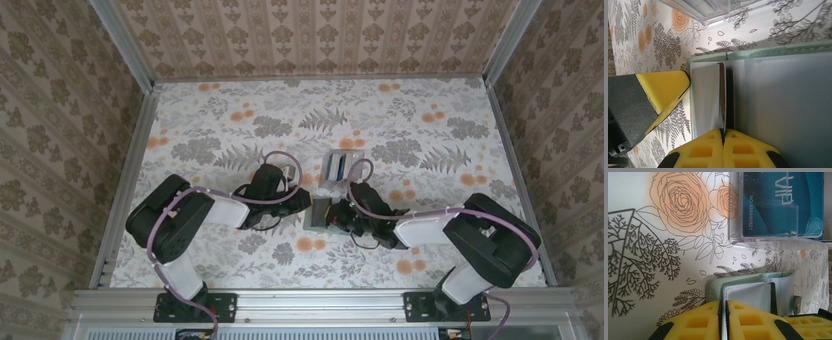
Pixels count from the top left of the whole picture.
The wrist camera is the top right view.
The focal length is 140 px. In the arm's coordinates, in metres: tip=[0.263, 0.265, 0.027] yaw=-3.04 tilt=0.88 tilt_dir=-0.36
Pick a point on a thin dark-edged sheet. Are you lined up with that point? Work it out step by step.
Thin dark-edged sheet: pixel (722, 94)
Spot straight below the gripper: (732, 131)
Error right in the image ≈ -0.002 m
Error up in the image ≈ 0.028 m
Image right, in the arm's axes = (cos(yaw), sin(yaw)) = (cos(-3.04), sin(-3.04)) = (-0.995, -0.101)
Image up, in the arm's axes = (-sin(yaw), cos(yaw)) = (0.101, -0.995)
Move = error right * image right + error up * image up = -0.002 * (-0.995, -0.101) + 0.028 * (0.101, -0.995) = (0.005, -0.028) m
Target = tip + move = (0.263, 0.265) + (0.005, -0.028) = (0.268, 0.237) m
Length of the move = sqrt(0.005^2 + (-0.028)^2) = 0.028 m
Lined up (within 0.02 m)? 0.028 >= 0.02, so no
